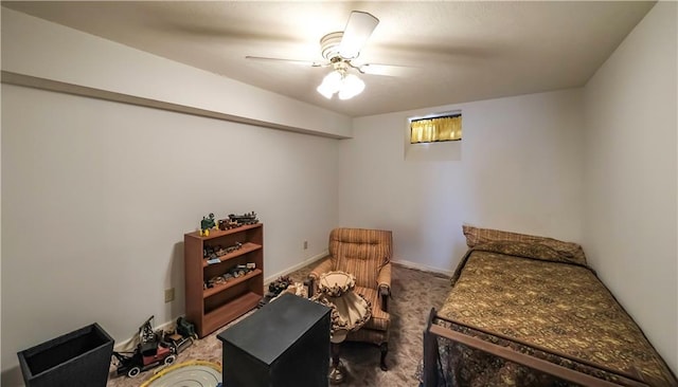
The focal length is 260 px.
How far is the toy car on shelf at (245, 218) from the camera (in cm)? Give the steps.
Edges: (229, 219), (257, 216)
Actual span ≈ 30.5 cm
Span in pixels = √((257 − 229)² + (219 − 216)²) = 28 px
Distance = focal length × actual span / span in pixels = 260 × 30.5 / 28 = 283.2 cm
